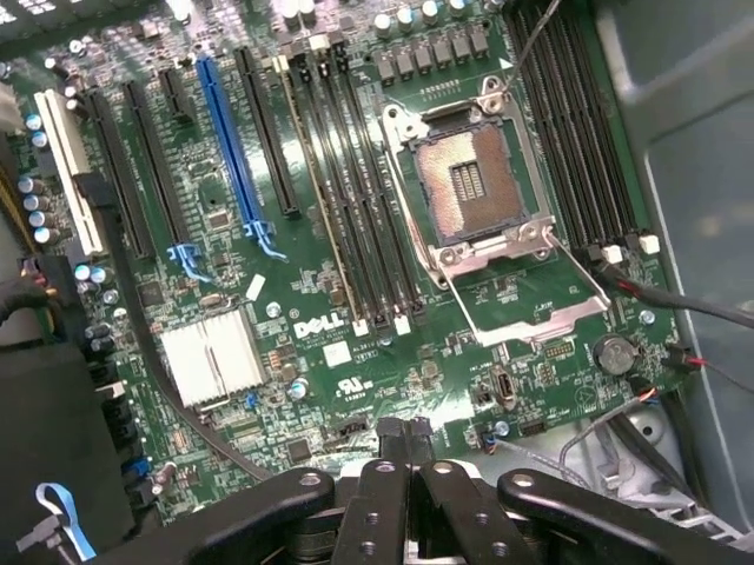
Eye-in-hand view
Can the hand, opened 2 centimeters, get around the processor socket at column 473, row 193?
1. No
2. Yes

1. No

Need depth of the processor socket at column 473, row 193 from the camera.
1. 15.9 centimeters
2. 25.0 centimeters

2. 25.0 centimeters

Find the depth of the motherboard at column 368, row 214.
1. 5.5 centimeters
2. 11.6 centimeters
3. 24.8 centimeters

3. 24.8 centimeters

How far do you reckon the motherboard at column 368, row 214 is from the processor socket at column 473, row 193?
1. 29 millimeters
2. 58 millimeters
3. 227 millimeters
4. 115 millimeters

2. 58 millimeters

